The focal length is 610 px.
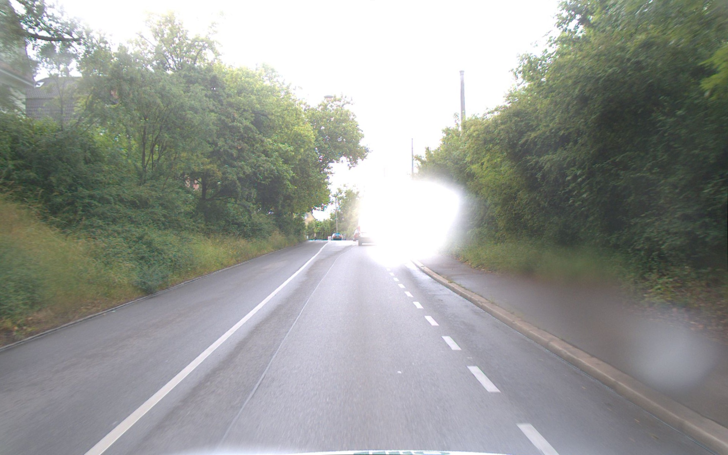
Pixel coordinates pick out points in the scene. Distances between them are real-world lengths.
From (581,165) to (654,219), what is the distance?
196cm

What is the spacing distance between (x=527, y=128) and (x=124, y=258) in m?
10.7

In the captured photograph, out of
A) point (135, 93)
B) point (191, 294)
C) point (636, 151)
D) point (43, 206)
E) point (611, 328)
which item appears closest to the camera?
point (611, 328)

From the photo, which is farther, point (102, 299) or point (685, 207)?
point (102, 299)

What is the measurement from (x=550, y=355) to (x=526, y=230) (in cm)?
1077

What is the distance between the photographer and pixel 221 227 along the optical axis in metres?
32.9

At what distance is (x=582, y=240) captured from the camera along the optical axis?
14.4 meters

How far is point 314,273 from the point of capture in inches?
807

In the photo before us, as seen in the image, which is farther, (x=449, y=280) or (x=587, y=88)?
(x=449, y=280)

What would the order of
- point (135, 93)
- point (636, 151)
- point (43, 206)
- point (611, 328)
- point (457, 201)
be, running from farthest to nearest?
point (457, 201), point (135, 93), point (43, 206), point (636, 151), point (611, 328)

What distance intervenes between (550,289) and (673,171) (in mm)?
3978

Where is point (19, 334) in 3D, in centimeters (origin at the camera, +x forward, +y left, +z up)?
(953, 545, -164)

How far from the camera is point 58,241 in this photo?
14.7m

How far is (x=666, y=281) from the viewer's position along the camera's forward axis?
34.1 ft

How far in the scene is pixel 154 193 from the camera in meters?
19.5

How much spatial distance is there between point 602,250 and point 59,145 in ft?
47.6

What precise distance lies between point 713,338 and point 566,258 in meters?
7.38

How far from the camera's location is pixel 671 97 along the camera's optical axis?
914cm

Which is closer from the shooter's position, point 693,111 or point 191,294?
point 693,111

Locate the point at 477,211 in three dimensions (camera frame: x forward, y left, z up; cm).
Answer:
(2685, -471, 53)

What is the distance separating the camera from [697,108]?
29.7 ft

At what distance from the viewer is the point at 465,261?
2388 cm

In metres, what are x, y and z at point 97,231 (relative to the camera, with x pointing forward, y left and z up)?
(16.95, 7.55, -0.20)
